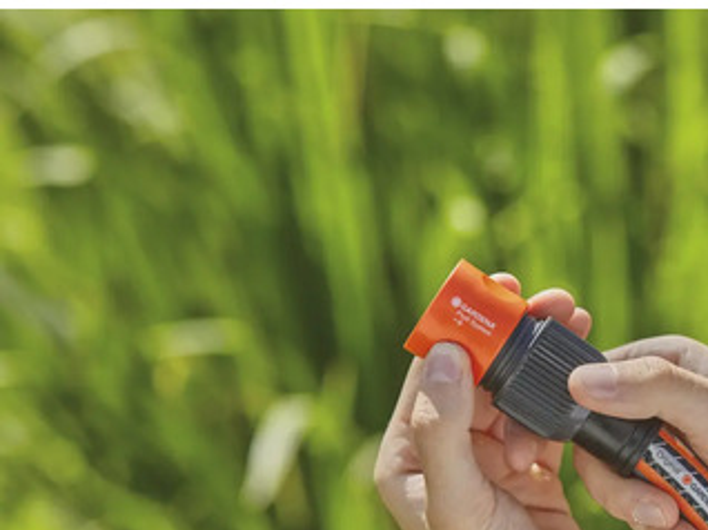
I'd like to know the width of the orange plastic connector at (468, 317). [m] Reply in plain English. The real-world width of the orange plastic connector at (468, 317) is close to 0.030 metres.
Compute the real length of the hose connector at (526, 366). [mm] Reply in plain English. The actual length of the hose connector at (526, 366) is close to 81 millimetres.
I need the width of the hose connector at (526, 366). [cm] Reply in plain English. Width-wise, the hose connector at (526, 366) comes in at 3.2 centimetres.
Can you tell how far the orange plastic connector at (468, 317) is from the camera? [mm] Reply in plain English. The orange plastic connector at (468, 317) sits 698 millimetres from the camera.
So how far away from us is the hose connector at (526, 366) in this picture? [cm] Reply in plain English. The camera sees the hose connector at (526, 366) at a depth of 70.1 centimetres.
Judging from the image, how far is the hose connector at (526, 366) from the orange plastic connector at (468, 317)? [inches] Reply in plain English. In the real scene, the hose connector at (526, 366) and the orange plastic connector at (468, 317) are separated by 0.9 inches, point to point.
